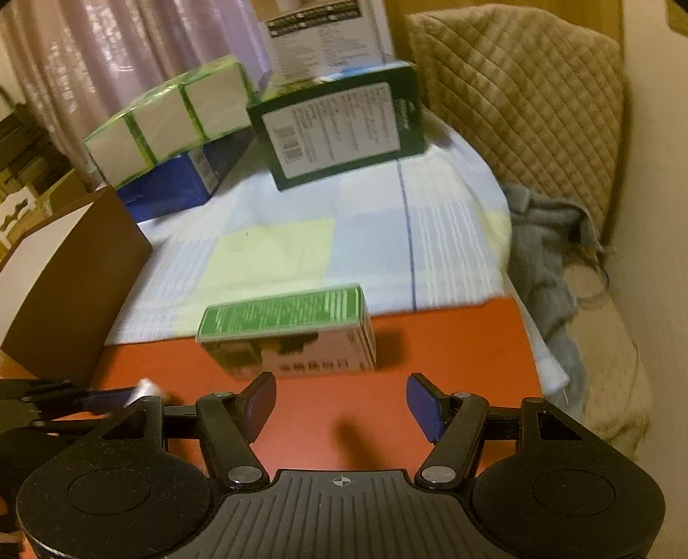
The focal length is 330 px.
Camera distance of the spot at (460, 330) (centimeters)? 22.9 centimeters
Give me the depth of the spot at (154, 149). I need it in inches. 15.0 inches
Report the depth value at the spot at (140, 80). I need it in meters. 1.148 meters
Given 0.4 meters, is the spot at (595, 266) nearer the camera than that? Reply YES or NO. NO
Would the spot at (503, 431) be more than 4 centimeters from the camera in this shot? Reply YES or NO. YES
